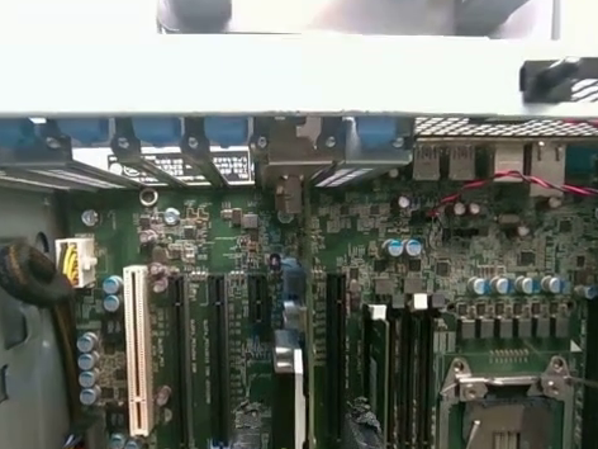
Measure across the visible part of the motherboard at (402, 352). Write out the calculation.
Real size ≈ 27.2 cm
Edges: (82, 391), (586, 331)
Apparent size = √((586 − 82)² + (391 − 331)²) = 508 px
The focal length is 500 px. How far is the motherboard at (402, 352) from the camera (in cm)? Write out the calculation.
Depth = focal length × real size / apparent size = 500 × 27.2 / 508 = 26.8 cm
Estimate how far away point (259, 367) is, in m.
0.265
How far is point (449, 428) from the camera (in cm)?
27.2
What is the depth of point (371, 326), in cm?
25.3
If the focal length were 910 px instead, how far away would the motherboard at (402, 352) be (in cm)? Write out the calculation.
Depth = focal length × real size / apparent size = 910 × 27.2 / 508 = 48.7 cm
